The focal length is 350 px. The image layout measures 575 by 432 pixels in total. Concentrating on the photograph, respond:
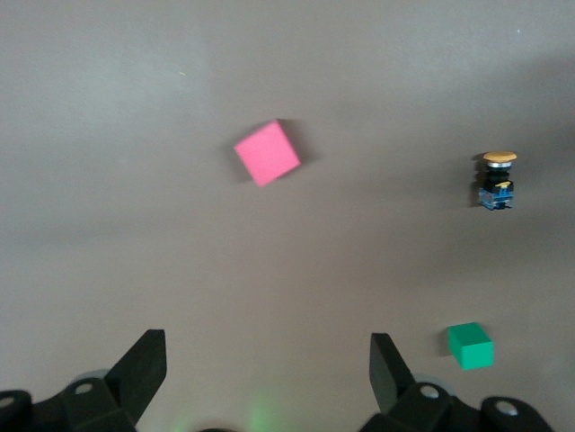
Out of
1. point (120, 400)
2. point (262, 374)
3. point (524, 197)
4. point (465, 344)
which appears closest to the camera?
point (120, 400)

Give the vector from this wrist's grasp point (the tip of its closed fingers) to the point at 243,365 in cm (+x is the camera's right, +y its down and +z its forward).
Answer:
(-7.4, 19.6, 45.2)

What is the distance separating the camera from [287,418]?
26.02 inches

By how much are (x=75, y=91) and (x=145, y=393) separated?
0.462m

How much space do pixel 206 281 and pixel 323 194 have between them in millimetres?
232

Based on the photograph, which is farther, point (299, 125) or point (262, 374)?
point (262, 374)

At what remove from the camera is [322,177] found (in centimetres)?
50.0

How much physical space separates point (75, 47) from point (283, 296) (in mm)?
450

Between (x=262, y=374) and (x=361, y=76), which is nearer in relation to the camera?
(x=361, y=76)

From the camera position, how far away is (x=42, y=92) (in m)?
0.455

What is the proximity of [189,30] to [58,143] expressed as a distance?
9.40 inches

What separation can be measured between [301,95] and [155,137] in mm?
207

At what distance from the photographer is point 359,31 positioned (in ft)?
1.431

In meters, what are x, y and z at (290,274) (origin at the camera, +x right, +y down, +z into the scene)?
(0.000, 0.086, 0.553)

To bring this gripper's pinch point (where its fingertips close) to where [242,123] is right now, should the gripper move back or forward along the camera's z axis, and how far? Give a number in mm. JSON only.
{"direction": "forward", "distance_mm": 309}

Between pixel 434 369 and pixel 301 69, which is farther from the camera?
pixel 434 369

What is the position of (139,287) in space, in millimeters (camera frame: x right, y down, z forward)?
(-242, 109, 558)

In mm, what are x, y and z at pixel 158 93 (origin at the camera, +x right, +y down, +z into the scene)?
(-174, -167, 458)

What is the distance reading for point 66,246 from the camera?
0.531 meters

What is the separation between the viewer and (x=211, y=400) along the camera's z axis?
25.33 inches

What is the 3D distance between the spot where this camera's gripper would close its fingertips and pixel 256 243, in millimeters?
373

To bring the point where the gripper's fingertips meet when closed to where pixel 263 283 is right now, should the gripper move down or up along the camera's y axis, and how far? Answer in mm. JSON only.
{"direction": "down", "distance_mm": 40}

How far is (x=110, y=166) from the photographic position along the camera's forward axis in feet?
1.610

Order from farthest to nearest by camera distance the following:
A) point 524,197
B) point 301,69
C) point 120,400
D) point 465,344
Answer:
point 465,344, point 524,197, point 301,69, point 120,400

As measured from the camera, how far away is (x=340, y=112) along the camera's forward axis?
1.540ft

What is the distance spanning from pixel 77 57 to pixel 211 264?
1.086ft

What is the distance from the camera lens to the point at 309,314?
58.0 centimetres
